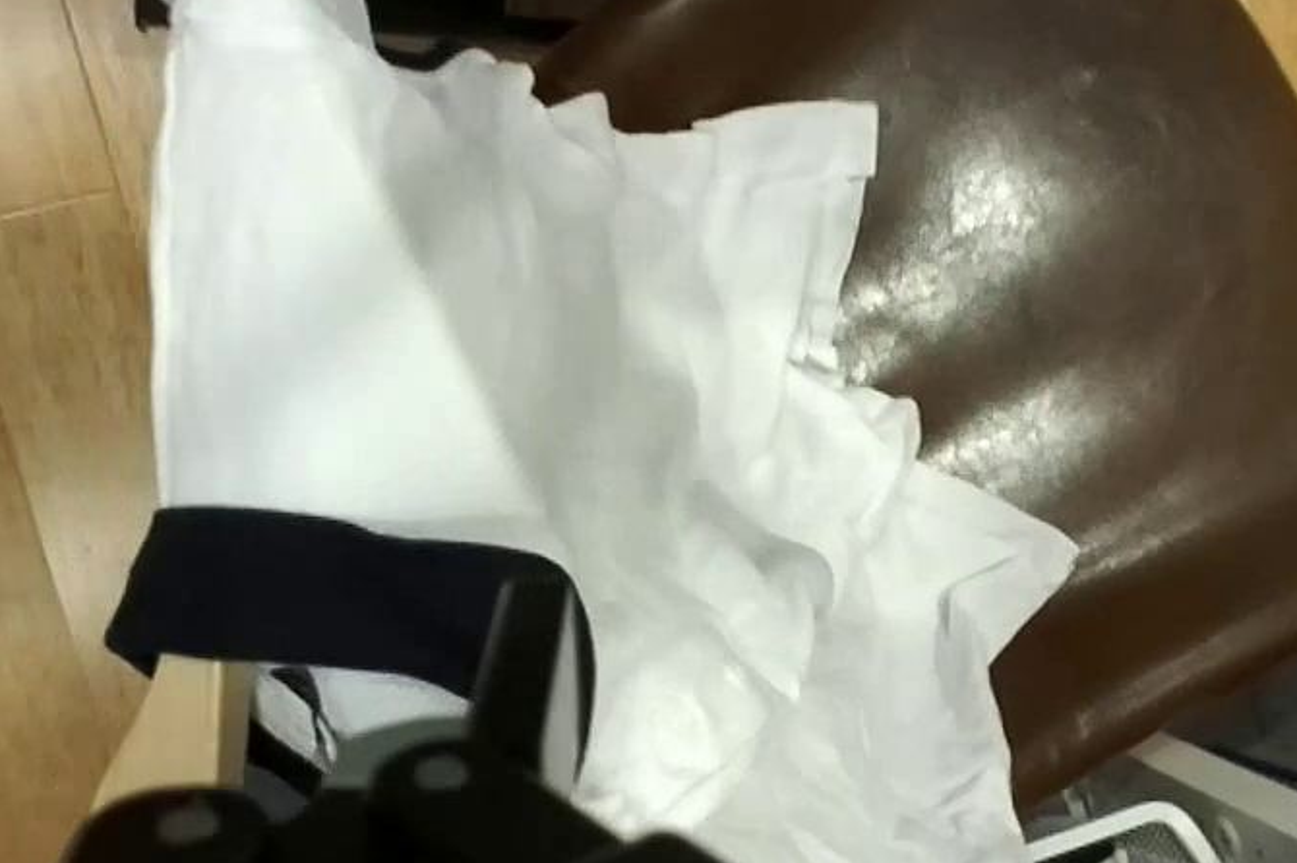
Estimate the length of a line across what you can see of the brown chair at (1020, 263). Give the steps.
Physical size ≈ 30.7 cm
Edge pixels: (855, 375), (1289, 84)
Size in the image = √((1289 − 855)² + (375 − 84)²) = 523 px
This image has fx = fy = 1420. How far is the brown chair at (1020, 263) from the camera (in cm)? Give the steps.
Distance from the camera = focal length × physical size ÷ size in the image = 1420 × 30.7 ÷ 523 = 83.4 cm
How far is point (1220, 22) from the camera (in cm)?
81.3
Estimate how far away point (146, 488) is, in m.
1.16
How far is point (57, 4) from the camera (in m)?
1.12
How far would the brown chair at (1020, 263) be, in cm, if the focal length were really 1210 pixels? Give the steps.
Distance from the camera = focal length × physical size ÷ size in the image = 1210 × 30.7 ÷ 523 = 71.0 cm
